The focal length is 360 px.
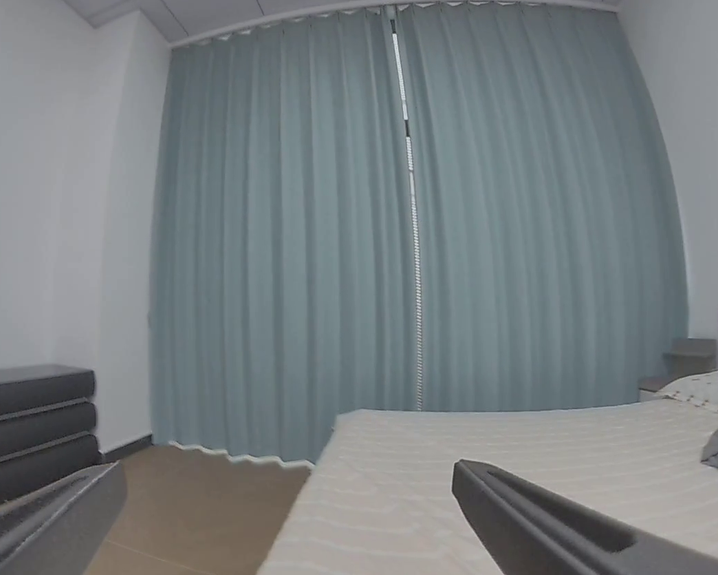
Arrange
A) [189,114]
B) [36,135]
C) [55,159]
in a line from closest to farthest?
[36,135]
[55,159]
[189,114]

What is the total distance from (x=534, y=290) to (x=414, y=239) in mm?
698

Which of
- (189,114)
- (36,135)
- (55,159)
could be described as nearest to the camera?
(36,135)

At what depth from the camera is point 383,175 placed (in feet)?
6.490

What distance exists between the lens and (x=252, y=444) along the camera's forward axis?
189.1 cm

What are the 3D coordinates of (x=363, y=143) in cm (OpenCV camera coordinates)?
(4.4, -83.0, 200.8)

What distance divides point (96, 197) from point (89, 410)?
120.3 centimetres

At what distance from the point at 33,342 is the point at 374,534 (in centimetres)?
202.0

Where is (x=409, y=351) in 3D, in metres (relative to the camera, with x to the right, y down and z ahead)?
(0.268, 0.332, 1.875)

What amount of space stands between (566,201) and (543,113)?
54.4 cm

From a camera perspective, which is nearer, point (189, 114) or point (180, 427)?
point (180, 427)

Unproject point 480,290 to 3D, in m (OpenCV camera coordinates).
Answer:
(0.641, 0.013, 1.880)

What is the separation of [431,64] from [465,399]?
1.953m

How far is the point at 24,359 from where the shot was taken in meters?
1.368

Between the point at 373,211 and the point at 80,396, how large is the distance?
1871mm

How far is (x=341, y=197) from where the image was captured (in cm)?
198.5

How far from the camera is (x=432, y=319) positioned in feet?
6.179

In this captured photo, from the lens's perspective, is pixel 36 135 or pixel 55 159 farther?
pixel 55 159

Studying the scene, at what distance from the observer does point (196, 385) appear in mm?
1948

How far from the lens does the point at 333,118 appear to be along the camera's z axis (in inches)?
80.43

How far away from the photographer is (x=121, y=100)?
5.669 ft

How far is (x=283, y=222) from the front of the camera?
199.6 cm
